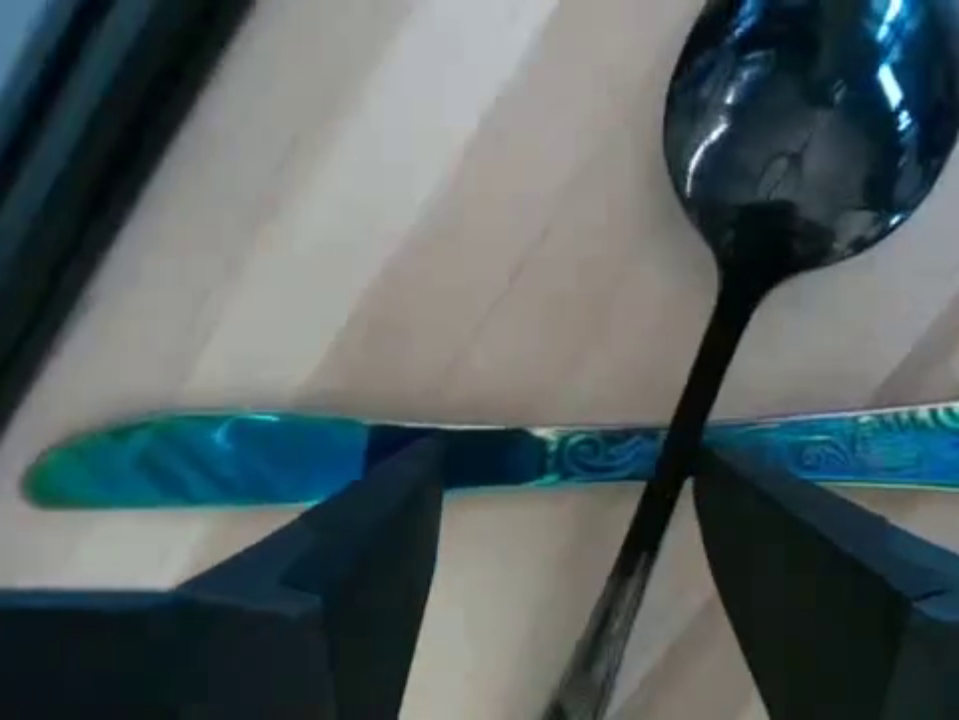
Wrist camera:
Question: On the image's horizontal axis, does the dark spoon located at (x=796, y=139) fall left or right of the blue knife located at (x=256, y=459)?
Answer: right

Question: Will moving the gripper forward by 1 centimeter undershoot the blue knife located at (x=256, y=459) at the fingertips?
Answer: yes

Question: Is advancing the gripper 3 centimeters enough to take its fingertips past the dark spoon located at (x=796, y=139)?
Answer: yes

